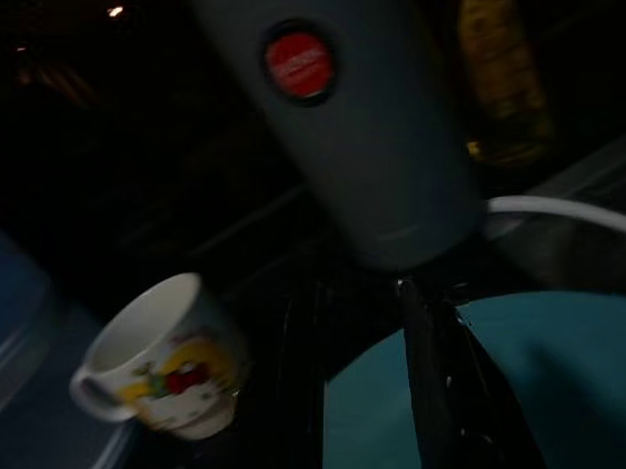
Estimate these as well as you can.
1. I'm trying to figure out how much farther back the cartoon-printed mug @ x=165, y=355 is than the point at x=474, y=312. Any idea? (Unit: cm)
4.1 centimeters.
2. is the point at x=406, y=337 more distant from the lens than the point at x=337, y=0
No.
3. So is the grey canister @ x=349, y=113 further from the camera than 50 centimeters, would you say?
No.
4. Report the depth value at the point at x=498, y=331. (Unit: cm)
21.1 centimeters.
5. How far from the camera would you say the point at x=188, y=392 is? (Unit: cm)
27.4 centimeters.
